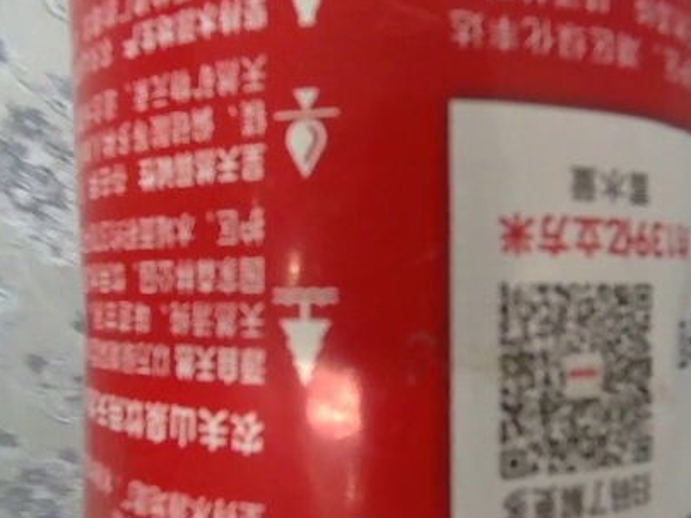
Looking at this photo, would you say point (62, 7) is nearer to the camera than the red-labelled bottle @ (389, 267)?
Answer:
no
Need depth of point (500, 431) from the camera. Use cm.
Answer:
approx. 4.9 cm
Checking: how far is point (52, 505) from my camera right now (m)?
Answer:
approx. 0.381 m
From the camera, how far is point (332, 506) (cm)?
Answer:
approx. 4.8 cm
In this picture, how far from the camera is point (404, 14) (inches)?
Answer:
approx. 1.9 in
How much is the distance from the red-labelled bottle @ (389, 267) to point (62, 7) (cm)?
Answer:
approx. 24.2 cm
